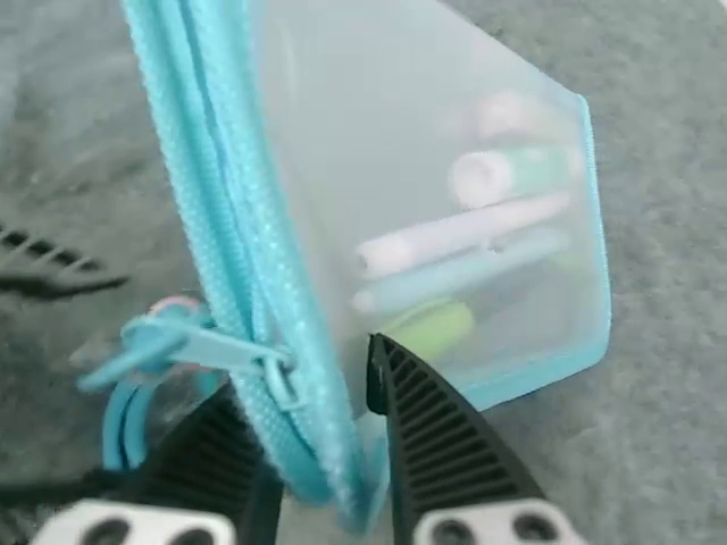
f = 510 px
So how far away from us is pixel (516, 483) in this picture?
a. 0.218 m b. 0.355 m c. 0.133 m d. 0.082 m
d.
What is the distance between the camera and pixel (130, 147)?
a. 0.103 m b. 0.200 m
b.
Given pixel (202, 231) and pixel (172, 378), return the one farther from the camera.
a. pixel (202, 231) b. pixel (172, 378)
b.
